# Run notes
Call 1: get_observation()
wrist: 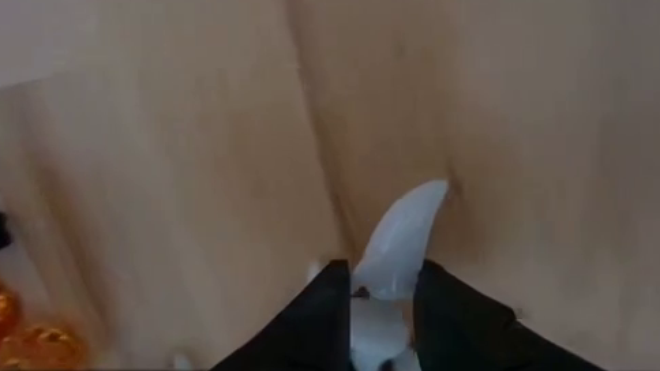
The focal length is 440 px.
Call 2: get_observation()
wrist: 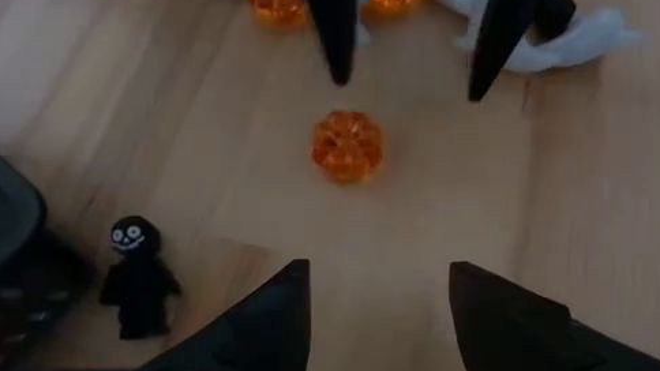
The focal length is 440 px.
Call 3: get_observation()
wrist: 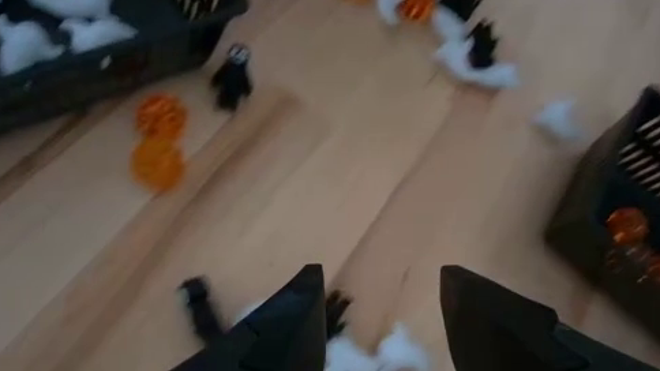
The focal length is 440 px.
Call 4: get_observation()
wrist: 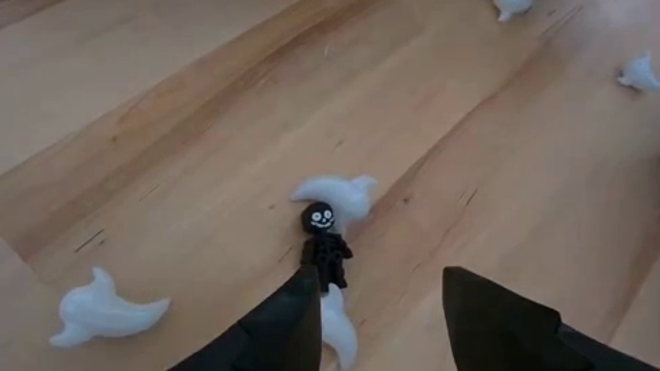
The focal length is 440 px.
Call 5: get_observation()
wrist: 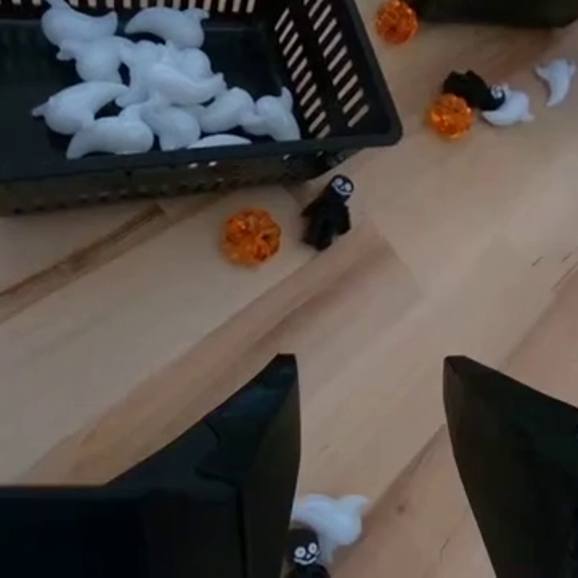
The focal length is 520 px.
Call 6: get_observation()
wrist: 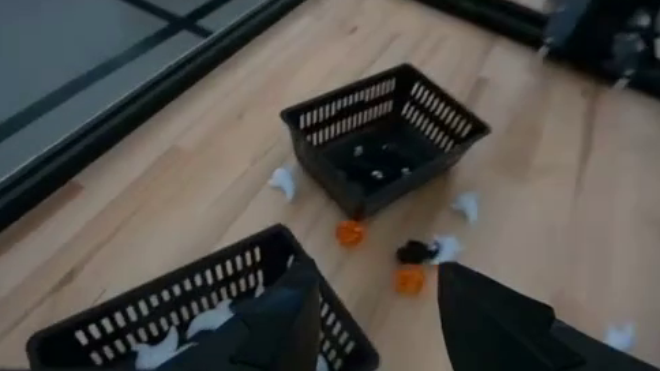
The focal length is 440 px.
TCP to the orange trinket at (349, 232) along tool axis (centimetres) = 23.2
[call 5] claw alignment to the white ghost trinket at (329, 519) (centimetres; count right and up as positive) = -1.2, -8.5
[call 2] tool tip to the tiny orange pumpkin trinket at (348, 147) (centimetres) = 5.1
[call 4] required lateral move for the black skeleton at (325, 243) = left
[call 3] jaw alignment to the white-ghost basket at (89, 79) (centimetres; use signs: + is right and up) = -12.0, 4.4
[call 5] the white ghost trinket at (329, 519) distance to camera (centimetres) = 18.7
